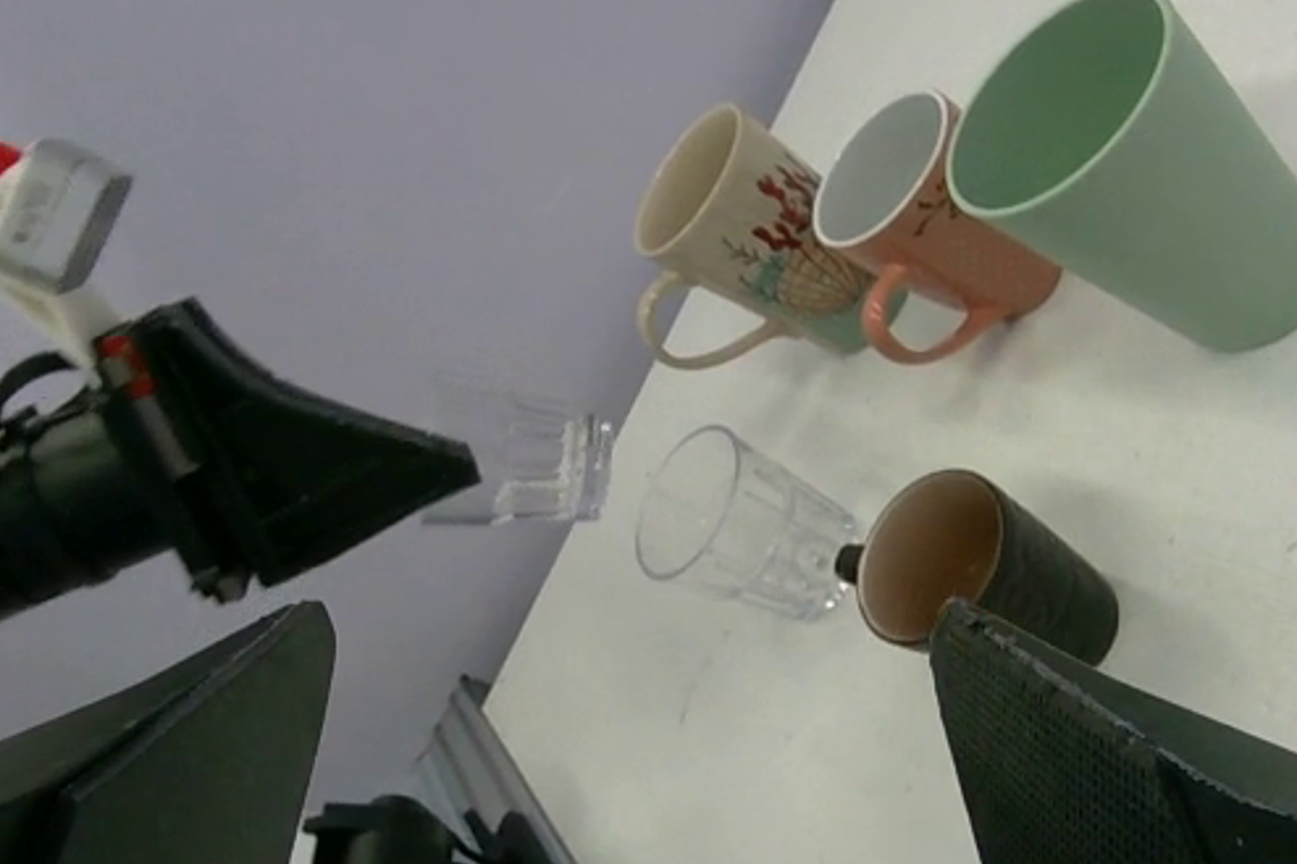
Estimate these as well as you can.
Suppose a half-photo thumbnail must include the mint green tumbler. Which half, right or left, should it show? Right
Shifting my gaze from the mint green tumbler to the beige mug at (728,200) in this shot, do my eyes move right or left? Left
